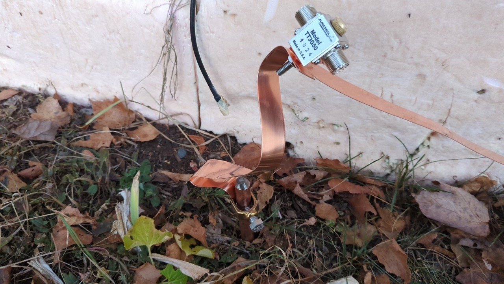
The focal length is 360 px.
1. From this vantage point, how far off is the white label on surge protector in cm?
Estimated at 27.0 centimetres.
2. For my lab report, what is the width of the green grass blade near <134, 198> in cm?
Best guess: 1.0 centimetres.
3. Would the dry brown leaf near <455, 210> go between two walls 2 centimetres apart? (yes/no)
No.
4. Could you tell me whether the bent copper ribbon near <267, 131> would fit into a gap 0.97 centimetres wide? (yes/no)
No.
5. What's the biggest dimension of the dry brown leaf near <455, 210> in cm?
9.1 centimetres.
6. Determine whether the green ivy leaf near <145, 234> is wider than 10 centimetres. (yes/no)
No.
